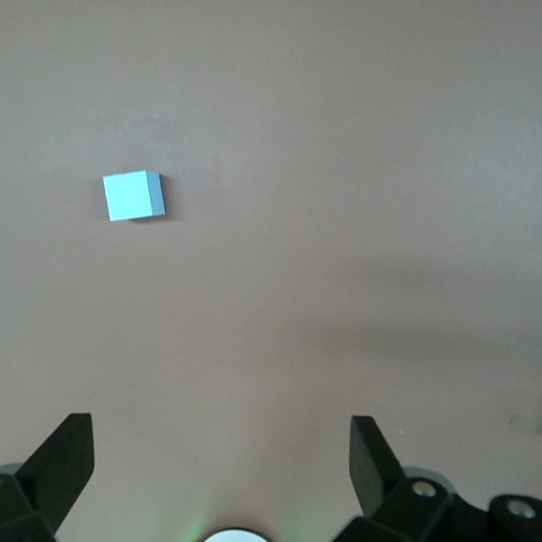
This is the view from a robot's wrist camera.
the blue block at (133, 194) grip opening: 7.3cm.
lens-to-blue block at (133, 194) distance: 57.9cm.
